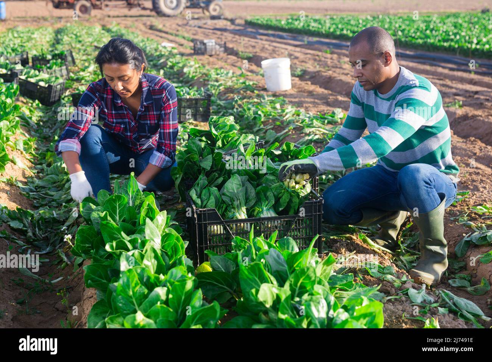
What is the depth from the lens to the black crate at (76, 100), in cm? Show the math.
Opposite edges: (80, 92), (73, 106)
Physical size across the view ≈ 23.0 cm
Apparent size = √((80 − 73)² + (106 − 92)²) = 16 px
Focal length ≈ 450 px
Distance = focal length × physical size / apparent size = 450 × 23.0 / 16 = 646.9 cm
